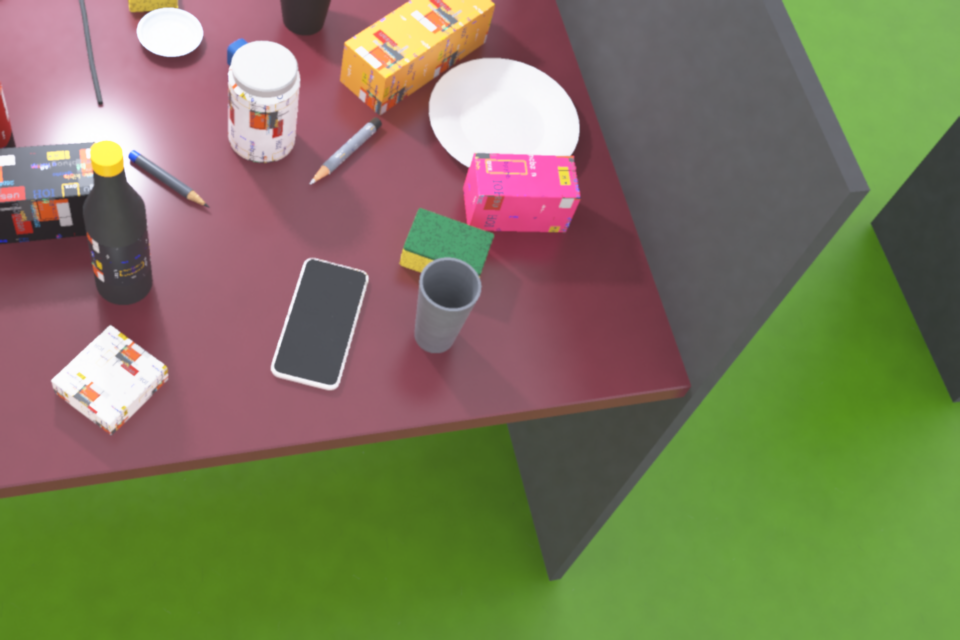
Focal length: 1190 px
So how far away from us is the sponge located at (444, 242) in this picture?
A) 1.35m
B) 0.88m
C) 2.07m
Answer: A) 1.35m
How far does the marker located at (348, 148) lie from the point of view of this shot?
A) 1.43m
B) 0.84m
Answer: A) 1.43m
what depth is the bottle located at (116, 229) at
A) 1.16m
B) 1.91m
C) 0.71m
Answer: A) 1.16m
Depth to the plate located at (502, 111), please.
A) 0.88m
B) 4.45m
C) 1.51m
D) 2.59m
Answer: C) 1.51m
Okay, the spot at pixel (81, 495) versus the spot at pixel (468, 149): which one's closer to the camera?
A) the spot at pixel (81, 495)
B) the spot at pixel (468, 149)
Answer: B) the spot at pixel (468, 149)
